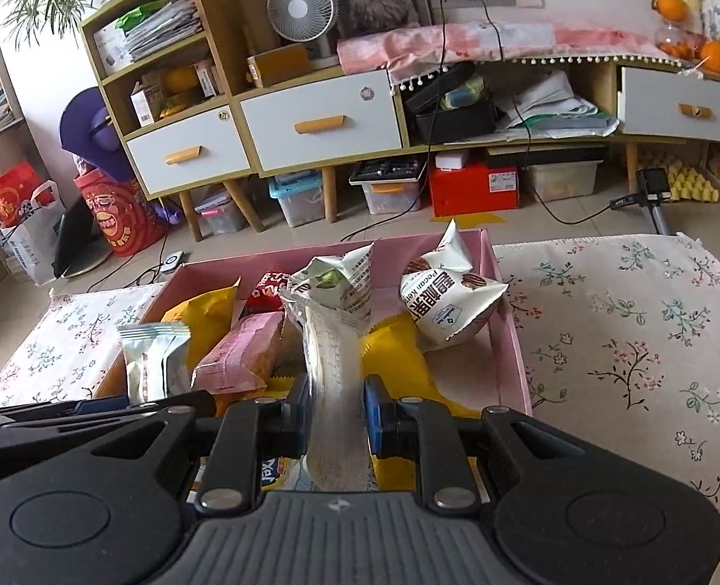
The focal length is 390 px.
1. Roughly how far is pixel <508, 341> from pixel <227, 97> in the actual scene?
0.935 m
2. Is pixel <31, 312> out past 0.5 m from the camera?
yes
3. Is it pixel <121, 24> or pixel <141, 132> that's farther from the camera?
pixel <141, 132>
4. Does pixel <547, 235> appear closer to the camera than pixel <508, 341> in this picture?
no
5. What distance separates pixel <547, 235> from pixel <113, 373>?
0.904 m
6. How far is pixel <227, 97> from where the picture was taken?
0.865 m
